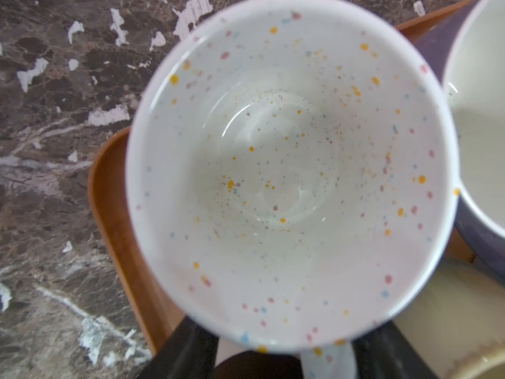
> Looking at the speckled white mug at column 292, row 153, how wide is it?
Around 8.8 centimetres across.
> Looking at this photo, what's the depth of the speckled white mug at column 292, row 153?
Estimated at 14.3 centimetres.
